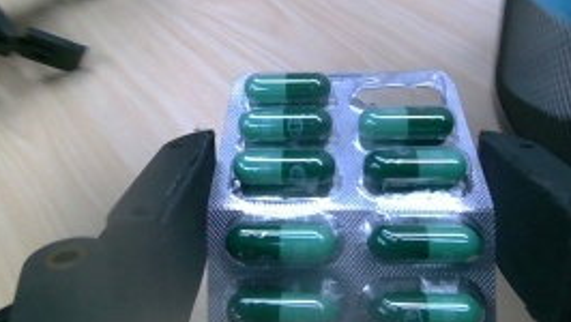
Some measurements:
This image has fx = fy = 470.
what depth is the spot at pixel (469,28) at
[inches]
12.5 in.
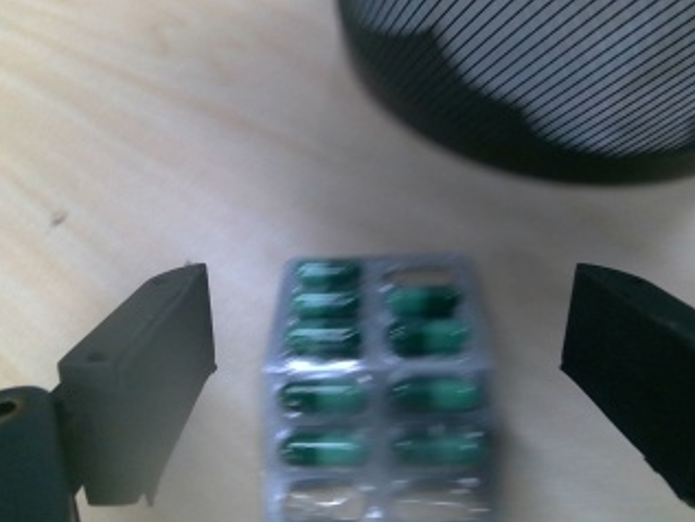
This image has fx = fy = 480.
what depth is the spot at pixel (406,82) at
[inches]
6.9 in.
